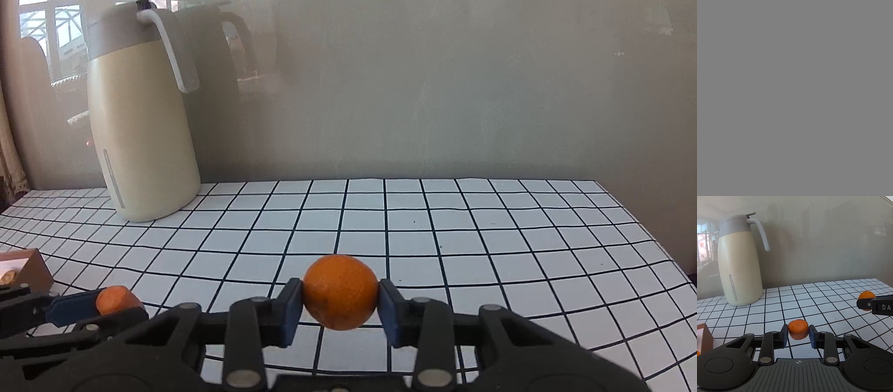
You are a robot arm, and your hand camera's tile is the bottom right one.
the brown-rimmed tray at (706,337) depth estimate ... 16 cm
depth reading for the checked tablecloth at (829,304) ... 31 cm
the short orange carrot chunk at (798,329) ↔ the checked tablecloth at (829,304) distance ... 20 cm
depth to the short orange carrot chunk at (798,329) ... 13 cm
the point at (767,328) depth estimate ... 23 cm
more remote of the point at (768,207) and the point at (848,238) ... the point at (848,238)
